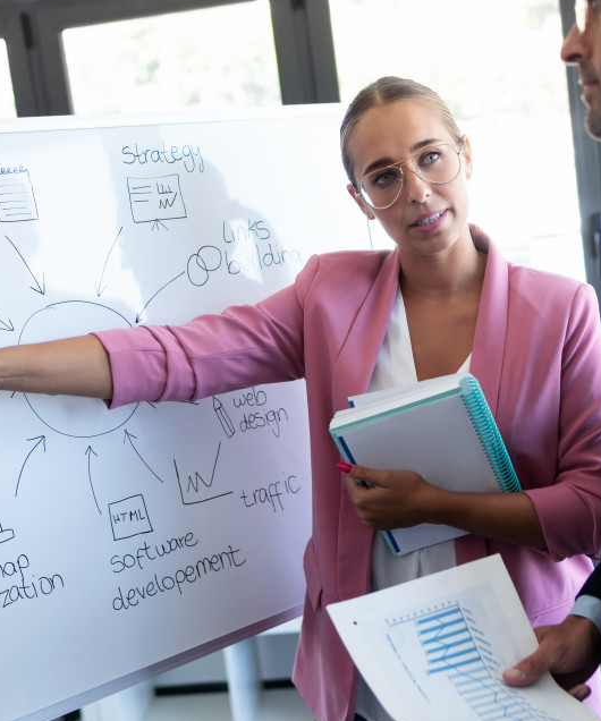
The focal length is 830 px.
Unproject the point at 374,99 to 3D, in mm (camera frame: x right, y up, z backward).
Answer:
(115, 405, -1298)

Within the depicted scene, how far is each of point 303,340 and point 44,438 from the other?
46 cm

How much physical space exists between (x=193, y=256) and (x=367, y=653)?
858 millimetres

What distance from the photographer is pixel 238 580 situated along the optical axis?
158cm

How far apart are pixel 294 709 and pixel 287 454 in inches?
51.5

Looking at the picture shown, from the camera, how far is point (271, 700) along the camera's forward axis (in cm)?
268

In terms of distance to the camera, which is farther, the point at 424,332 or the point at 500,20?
the point at 500,20

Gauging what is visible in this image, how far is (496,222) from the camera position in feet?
8.69

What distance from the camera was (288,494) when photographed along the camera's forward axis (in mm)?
1654

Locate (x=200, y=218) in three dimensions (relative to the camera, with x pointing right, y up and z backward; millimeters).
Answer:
(-190, 269, -1577)

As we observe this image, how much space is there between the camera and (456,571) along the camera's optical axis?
1055 mm

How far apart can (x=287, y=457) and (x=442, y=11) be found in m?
1.63

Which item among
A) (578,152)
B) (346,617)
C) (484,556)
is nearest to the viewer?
(346,617)

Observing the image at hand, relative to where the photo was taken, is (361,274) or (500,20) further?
(500,20)

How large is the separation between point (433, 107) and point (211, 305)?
1.79 ft

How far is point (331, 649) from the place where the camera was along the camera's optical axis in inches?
52.0

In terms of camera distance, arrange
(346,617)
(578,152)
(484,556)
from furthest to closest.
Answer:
(578,152), (484,556), (346,617)

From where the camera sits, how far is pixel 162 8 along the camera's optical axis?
2.59 m

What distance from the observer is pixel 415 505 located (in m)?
1.20

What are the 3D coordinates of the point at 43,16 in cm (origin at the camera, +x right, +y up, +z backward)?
(-80, 108, -262)

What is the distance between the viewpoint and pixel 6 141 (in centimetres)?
136

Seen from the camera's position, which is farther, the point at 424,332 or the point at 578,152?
the point at 578,152

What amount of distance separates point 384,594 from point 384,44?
204 centimetres
